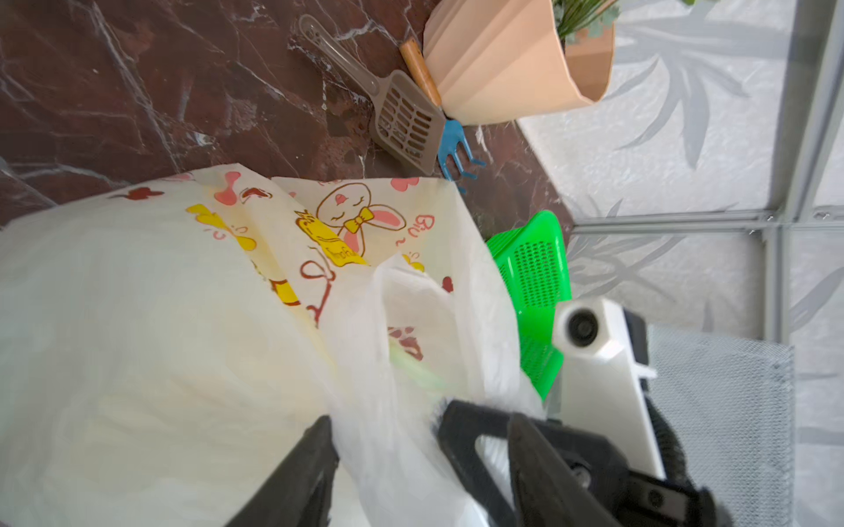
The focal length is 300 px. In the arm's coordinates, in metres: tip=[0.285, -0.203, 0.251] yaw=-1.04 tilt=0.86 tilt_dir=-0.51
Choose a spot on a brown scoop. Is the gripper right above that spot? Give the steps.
Brown scoop: pixel (405, 123)
Where the gripper would land: (230, 308)
Gap right in the picture ~ 0.206 m
Gap up in the picture ~ 0.199 m
Picture right, in the arm's axes = (cos(yaw), sin(yaw)) = (cos(-1.04), sin(-1.04)) = (0.506, -0.862)
Picture up, in the arm's axes = (-sin(yaw), cos(yaw)) = (0.862, 0.506)
Move = gap right * picture right + gap up * picture up = 0.206 * (0.506, -0.862) + 0.199 * (0.862, 0.506) = (0.276, -0.077) m
Goal = tip + move = (0.285, -0.203) + (0.276, -0.077) = (0.561, -0.280) m
Length of the move = sqrt(0.276**2 + (-0.077)**2) = 0.287 m
Lined up (within 0.02 m)? 0.287 >= 0.02, so no
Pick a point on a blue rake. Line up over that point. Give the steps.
Blue rake: pixel (451, 149)
Where the gripper would land: (230, 308)
Gap right in the picture ~ 0.288 m
Gap up in the picture ~ 0.183 m
Picture right, in the arm's axes = (cos(yaw), sin(yaw)) = (cos(-1.04), sin(-1.04)) = (0.506, -0.862)
Picture up, in the arm's axes = (-sin(yaw), cos(yaw)) = (0.862, 0.506)
Move = gap right * picture right + gap up * picture up = 0.288 * (0.506, -0.862) + 0.183 * (0.862, 0.506) = (0.303, -0.156) m
Goal = tip + move = (0.285, -0.203) + (0.303, -0.156) = (0.588, -0.359) m
Length of the move = sqrt(0.303**2 + (-0.156)**2) = 0.341 m
Lined up to begin with (within 0.02 m)? 0.341 >= 0.02, so no
